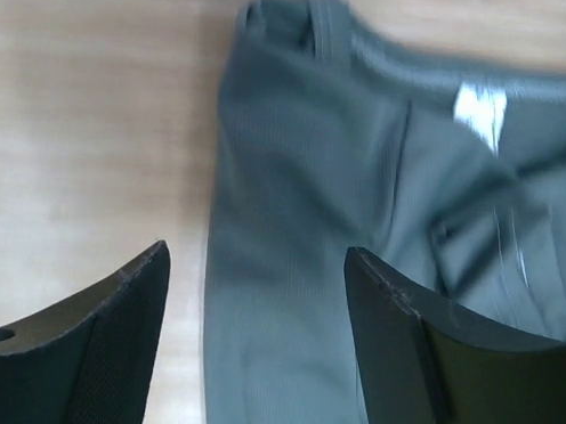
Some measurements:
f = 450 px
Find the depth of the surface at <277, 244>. 17.8 cm
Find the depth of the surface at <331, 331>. 19.7 cm
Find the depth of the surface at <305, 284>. 18.6 cm
